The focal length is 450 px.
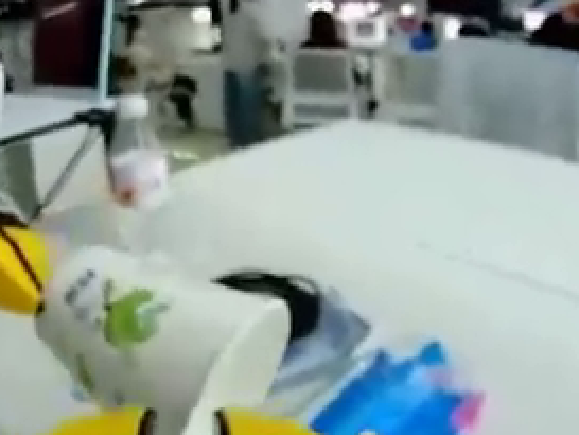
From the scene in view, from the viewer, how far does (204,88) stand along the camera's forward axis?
4243 mm

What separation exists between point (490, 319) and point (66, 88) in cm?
70.8

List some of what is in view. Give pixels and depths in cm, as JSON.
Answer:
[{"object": "monitor", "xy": [77, 24], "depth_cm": 63.5}]

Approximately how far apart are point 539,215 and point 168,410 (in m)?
0.625

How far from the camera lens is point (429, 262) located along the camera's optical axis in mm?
477

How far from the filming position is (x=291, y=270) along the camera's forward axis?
461mm

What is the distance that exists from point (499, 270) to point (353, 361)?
0.236 m

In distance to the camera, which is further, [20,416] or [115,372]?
[20,416]

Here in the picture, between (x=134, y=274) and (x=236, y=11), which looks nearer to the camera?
(x=134, y=274)

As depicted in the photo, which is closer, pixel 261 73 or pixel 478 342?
pixel 478 342

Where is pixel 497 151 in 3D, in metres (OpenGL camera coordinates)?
(0.468, 0.138, -0.916)

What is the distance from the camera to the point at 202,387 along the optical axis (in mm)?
119

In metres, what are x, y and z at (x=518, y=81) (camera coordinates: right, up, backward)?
(0.663, 0.362, -1.108)

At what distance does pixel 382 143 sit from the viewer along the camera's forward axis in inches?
37.94

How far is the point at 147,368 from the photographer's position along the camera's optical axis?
0.125 meters

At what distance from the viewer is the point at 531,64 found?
1079mm

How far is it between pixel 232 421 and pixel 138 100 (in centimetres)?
40.2

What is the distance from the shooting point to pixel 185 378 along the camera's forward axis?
12.1cm
